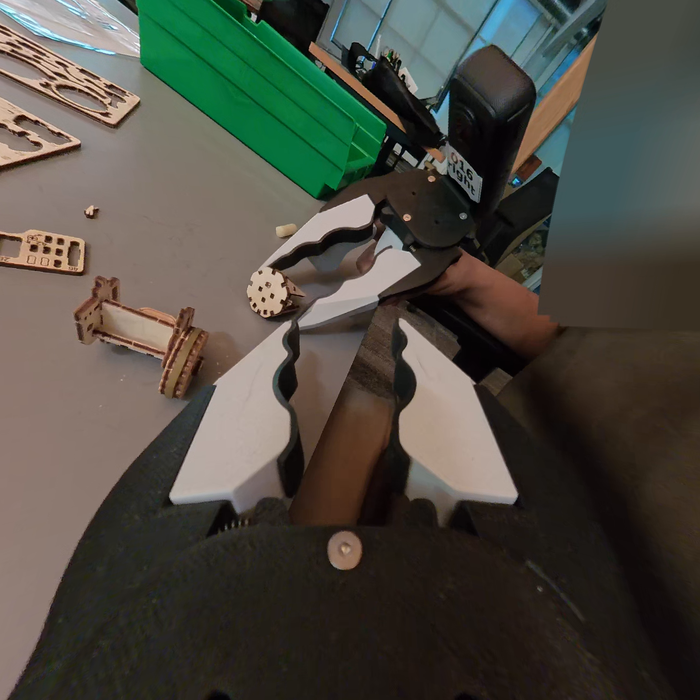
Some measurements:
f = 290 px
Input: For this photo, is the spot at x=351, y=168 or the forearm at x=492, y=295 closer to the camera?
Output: The forearm at x=492, y=295.
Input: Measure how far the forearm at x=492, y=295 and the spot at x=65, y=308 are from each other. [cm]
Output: Just about 34.0 centimeters.
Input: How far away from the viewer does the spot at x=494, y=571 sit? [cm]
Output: Looks like 4.8 centimeters.
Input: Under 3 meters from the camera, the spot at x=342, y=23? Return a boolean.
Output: false
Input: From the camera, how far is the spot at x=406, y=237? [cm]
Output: 21.6 centimeters.
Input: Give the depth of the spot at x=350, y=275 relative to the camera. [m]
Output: Roughly 0.318 meters.
